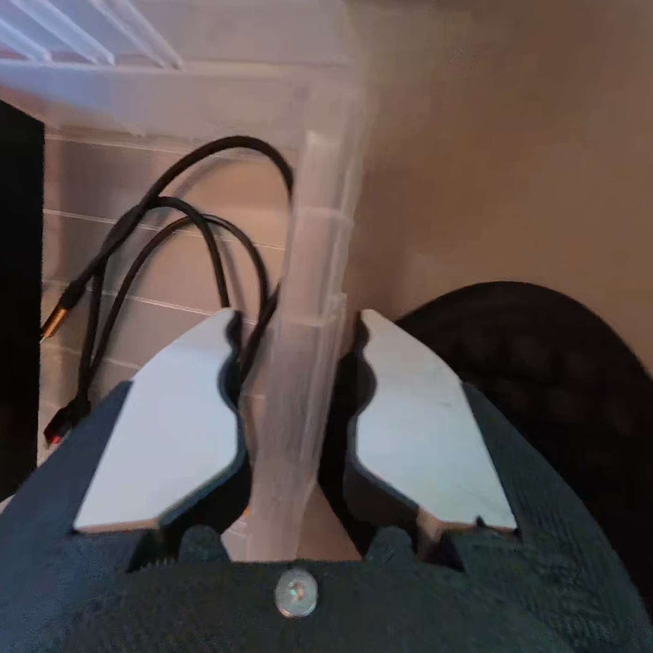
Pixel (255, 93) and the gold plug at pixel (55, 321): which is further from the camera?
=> the gold plug at pixel (55, 321)
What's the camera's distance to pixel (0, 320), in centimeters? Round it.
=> around 16 centimeters
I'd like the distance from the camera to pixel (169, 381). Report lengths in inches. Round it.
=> around 4 inches
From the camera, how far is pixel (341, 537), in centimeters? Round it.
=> around 17 centimeters
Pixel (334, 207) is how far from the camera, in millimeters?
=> around 107 millimeters
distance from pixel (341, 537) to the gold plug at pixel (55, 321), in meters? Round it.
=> around 0.17 meters
